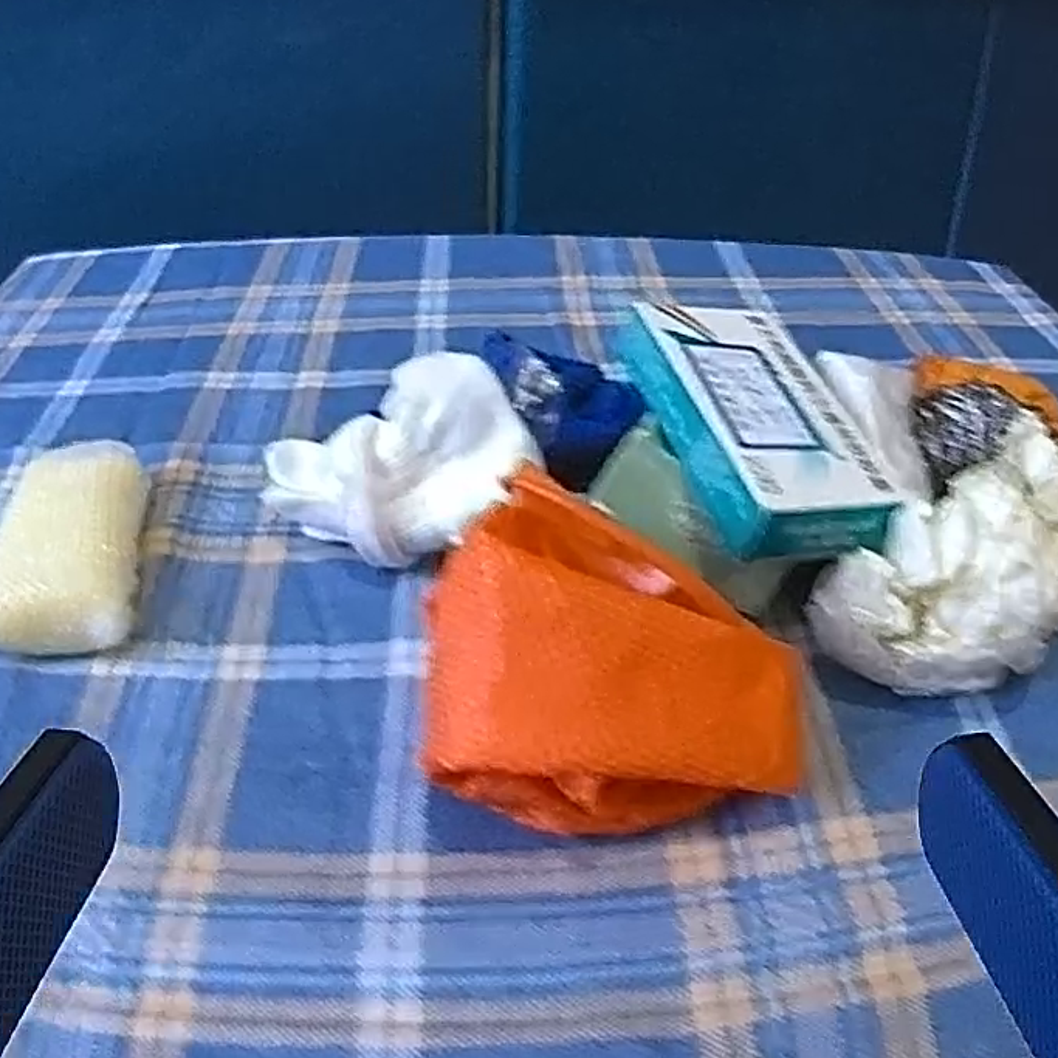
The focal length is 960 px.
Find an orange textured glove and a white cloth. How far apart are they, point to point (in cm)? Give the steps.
Orange textured glove: pixel (604, 691), depth ≈ 19.2 cm
White cloth: pixel (397, 482), depth ≈ 27.5 cm
Gap across the image ≈ 6.7 cm
Depth gap = 27.5 − 19.2 = 8.3 cm
Total distance = √(gap across the image² + depth gap²) = √(6.7² + 8.3²) = 10.7 cm
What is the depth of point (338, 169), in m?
0.644
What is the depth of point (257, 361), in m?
0.391
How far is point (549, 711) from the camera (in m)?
0.189
